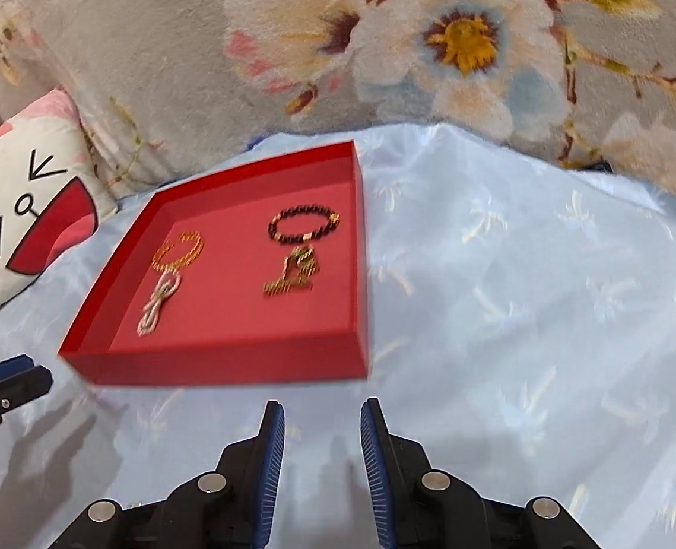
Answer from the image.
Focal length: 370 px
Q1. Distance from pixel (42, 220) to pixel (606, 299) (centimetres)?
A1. 70.8

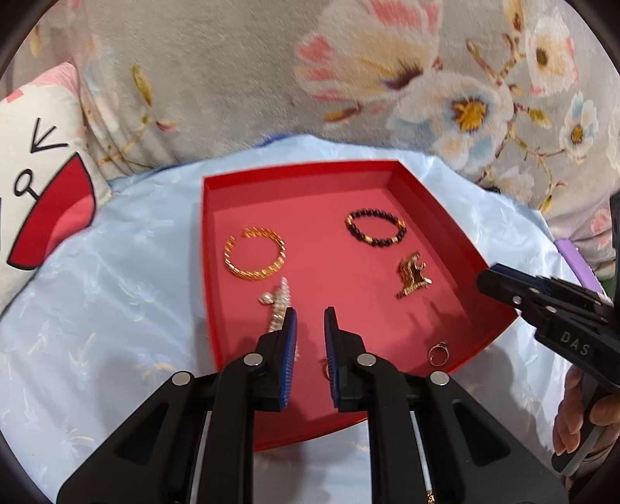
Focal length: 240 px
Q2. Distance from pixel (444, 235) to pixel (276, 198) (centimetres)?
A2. 19.9

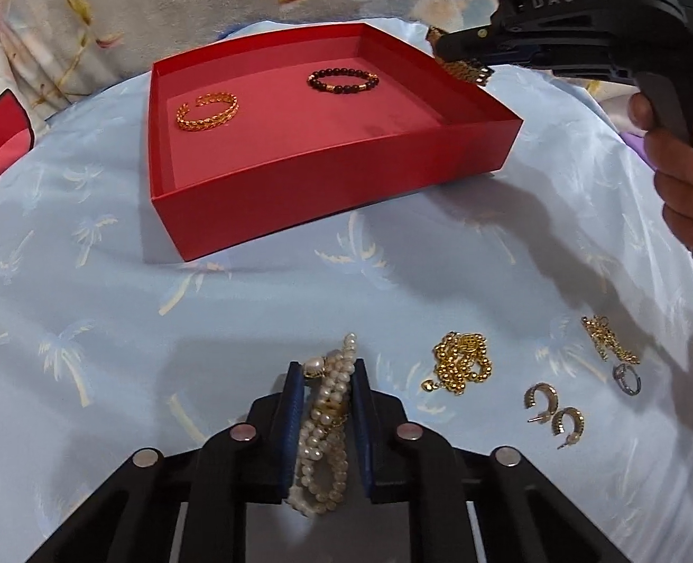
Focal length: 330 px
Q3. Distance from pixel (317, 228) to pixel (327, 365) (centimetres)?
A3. 8.8

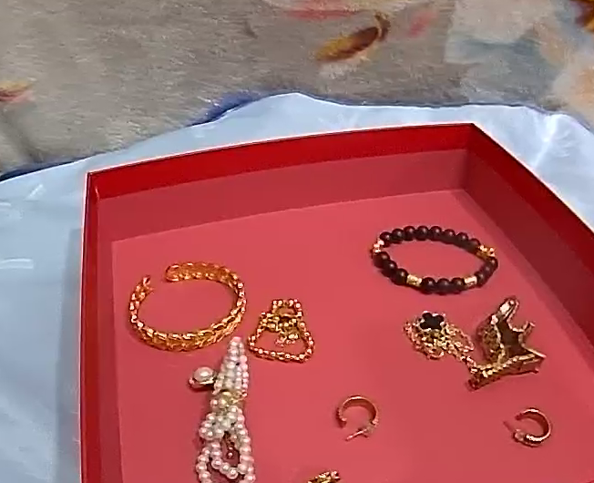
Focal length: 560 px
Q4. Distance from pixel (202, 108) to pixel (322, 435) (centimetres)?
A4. 28.2

